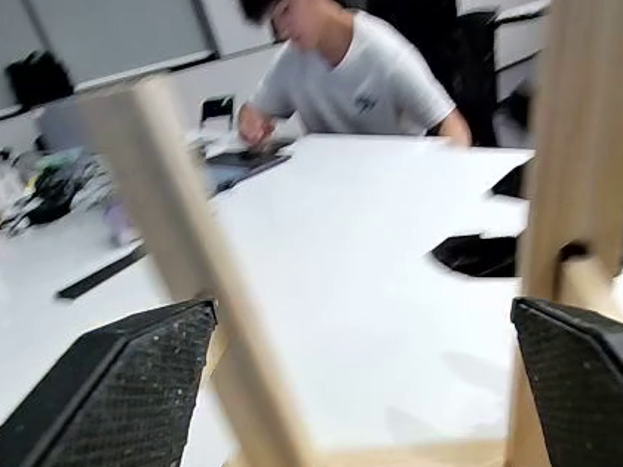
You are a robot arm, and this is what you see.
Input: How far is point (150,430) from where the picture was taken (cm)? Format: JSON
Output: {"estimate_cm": 7.1}
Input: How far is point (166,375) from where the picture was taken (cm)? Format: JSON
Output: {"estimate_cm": 7.8}
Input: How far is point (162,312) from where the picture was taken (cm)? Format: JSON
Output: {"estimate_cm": 8.9}
